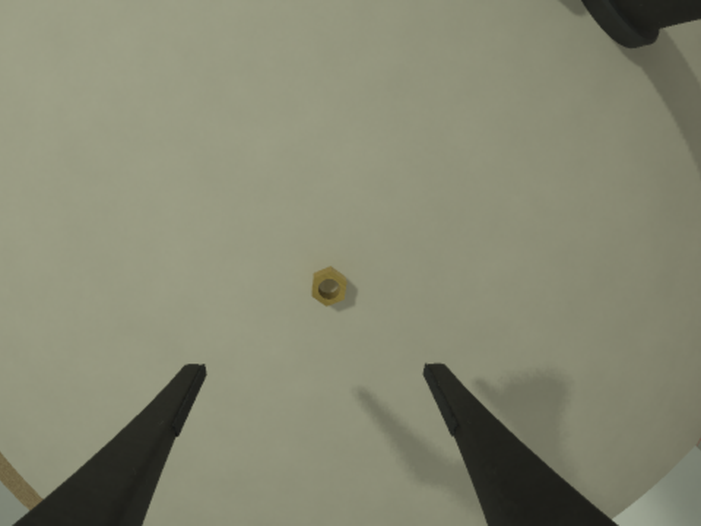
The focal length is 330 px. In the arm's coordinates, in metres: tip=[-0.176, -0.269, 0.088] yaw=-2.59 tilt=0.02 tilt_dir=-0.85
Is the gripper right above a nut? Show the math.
Nut: at (329, 295)
Spot straight below the gripper: (315, 286)
Error right in the image ~ 0.007 m
Error up in the image ~ -0.006 m
Image right, in the arm's axes = (cos(yaw), sin(yaw)) = (cos(-2.59), sin(-2.59)) = (-0.852, -0.524)
Image up, in the arm's axes = (-sin(yaw), cos(yaw)) = (0.524, -0.852)
Move = error right * image right + error up * image up = 0.007 * (-0.852, -0.524) + (-0.006) * (0.524, -0.852) = (-0.009, 0.001) m
Goal = tip + move = (-0.176, -0.269) + (-0.009, 0.001) = (-0.185, -0.268) m
Length of the move = sqrt((-0.009)**2 + 0.001**2) = 0.009 m
Lined up (within 0.02 m)? 0.009 < 0.02, so yes
